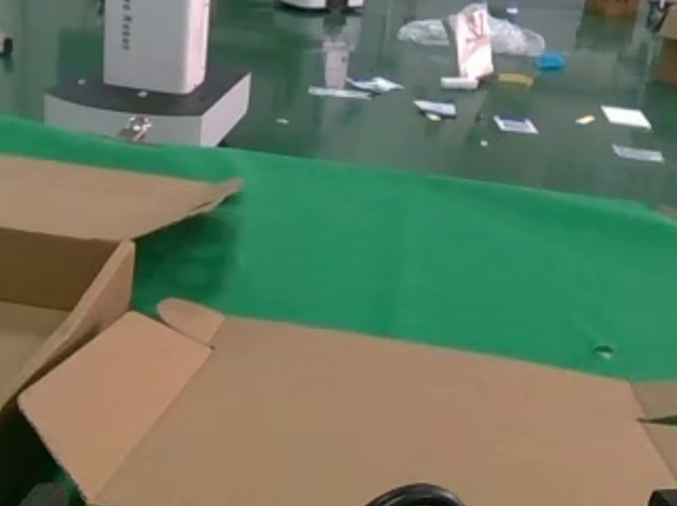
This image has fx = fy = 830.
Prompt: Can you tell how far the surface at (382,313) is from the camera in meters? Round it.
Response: 0.6 metres

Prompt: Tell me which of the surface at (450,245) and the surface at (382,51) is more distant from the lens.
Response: the surface at (382,51)

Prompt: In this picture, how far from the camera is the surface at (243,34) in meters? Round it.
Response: 4.6 metres

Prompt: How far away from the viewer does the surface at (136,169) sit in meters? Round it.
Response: 0.7 metres

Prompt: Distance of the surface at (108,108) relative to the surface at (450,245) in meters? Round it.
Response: 2.0 metres

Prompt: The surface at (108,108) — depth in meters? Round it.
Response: 2.4 metres

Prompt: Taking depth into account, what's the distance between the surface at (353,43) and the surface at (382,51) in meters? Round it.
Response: 0.2 metres

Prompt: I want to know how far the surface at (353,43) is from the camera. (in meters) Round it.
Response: 4.6 metres

